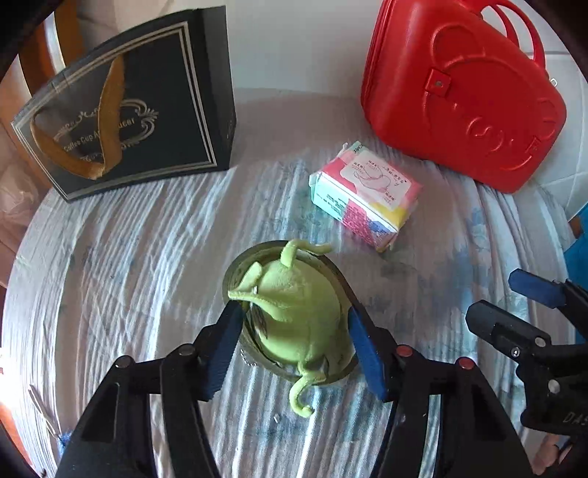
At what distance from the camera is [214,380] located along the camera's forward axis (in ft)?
0.236

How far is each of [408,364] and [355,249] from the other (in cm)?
13.5

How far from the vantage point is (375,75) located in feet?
0.638

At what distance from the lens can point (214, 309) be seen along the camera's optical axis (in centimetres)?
16.4

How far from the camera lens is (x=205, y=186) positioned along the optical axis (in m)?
0.220

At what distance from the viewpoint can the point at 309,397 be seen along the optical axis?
0.453 ft

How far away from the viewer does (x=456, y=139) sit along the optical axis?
194 millimetres

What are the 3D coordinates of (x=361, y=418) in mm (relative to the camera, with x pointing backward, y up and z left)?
(-129, -129, -52)

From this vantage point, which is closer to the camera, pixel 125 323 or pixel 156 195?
pixel 125 323

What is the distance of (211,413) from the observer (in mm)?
127

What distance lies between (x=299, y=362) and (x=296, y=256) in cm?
6.1

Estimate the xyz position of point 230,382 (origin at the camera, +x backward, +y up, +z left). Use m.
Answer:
(-0.140, -0.097, 0.045)

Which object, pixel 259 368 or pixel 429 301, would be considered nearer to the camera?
pixel 259 368

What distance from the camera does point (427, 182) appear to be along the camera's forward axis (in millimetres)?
241

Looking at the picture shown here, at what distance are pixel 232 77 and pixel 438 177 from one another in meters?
0.388

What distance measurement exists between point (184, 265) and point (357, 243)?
0.153 meters

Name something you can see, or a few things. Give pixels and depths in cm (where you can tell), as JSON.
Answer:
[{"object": "black gift box", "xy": [147, 107], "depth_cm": 13.7}, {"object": "dark round ring", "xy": [340, 279]}, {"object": "green plush toy", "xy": [300, 320], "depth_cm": 10.9}, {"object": "red case", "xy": [467, 99]}, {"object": "white wall", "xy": [294, 40]}, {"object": "worktop", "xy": [147, 265], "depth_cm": 17.7}]

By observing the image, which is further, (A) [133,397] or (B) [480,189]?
(B) [480,189]
